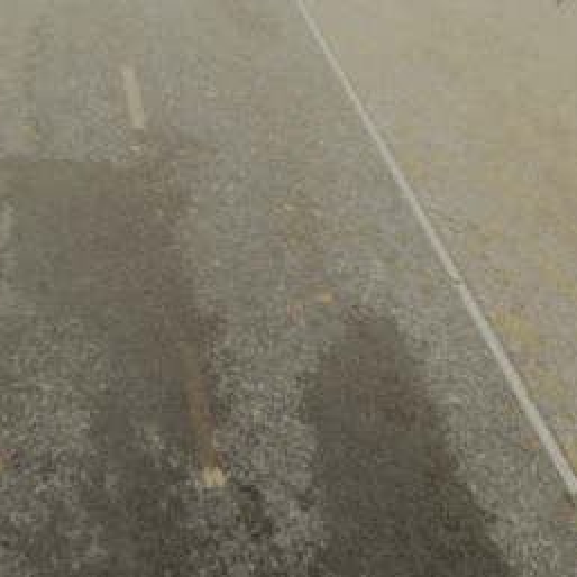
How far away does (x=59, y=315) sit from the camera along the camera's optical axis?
21.5 feet

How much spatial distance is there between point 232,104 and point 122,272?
12.8 feet

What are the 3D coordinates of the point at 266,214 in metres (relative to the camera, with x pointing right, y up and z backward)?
(-0.31, 0.88, -8.57)

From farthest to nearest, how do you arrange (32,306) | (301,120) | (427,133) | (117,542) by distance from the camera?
(427,133) → (301,120) → (32,306) → (117,542)

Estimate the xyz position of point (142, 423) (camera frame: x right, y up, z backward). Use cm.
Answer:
(-127, -115, -601)

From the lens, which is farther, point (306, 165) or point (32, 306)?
point (306, 165)

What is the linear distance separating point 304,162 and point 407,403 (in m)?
3.85

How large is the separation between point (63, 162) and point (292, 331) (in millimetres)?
3325

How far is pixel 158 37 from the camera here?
10808 mm

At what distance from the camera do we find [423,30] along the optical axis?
1456 cm

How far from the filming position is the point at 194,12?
463 inches

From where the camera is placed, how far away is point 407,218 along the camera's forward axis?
9571 millimetres

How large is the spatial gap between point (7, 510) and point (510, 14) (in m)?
14.5

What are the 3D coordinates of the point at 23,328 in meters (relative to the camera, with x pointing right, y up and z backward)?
(-2.43, -0.37, -6.31)

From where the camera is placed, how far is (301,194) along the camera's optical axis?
913 cm

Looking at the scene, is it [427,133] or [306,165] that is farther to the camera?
[427,133]

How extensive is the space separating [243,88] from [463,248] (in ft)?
12.7

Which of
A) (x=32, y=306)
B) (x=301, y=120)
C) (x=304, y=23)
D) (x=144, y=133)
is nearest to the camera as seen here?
(x=32, y=306)

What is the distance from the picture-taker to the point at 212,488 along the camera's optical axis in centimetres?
579

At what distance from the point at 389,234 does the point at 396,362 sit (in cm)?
216

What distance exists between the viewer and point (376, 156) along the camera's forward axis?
10458mm

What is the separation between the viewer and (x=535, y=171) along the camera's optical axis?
469 inches

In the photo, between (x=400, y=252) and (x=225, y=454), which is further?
(x=400, y=252)
